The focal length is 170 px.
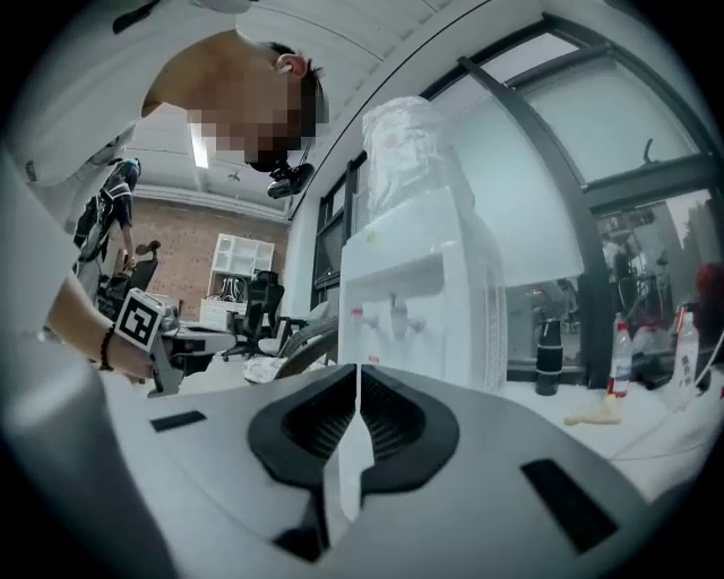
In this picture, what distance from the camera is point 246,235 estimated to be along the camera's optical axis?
2908mm

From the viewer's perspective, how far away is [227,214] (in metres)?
2.717

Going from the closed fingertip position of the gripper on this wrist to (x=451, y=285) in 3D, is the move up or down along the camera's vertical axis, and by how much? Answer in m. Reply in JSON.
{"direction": "up", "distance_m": 0.048}

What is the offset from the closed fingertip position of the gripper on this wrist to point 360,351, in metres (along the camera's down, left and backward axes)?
(0.097, -0.002, -0.241)

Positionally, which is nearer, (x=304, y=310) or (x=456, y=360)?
(x=456, y=360)

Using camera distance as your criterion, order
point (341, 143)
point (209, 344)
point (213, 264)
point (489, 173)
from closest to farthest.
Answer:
point (209, 344)
point (489, 173)
point (341, 143)
point (213, 264)

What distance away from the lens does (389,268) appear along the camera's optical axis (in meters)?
0.270

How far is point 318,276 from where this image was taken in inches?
95.62

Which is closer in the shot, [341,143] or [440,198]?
[440,198]

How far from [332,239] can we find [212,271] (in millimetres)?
2149

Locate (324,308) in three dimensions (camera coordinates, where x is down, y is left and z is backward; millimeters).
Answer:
(205, 292, -1258)

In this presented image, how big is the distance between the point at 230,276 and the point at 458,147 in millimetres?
3458

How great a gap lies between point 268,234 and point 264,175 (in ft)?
3.867

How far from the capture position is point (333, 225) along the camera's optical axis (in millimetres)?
2258

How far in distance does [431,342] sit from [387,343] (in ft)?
0.298

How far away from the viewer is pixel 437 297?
0.222 metres

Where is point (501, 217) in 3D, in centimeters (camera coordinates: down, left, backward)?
(-30.6, -67.0, -65.3)

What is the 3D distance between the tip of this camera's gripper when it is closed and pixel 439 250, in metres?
0.165

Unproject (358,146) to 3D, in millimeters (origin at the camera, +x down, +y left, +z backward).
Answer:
(-1647, 56, -1751)

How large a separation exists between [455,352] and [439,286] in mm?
90

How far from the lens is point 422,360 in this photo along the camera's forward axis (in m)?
0.225

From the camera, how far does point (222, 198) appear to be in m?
2.346

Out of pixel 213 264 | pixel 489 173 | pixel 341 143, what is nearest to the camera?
pixel 489 173

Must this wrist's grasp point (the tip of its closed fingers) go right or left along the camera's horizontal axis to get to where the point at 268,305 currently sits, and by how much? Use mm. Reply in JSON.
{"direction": "left", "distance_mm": 1135}

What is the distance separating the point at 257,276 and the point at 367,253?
190.3 centimetres

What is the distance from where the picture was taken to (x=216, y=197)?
2.278m

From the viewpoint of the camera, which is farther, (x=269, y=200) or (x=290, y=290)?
(x=269, y=200)
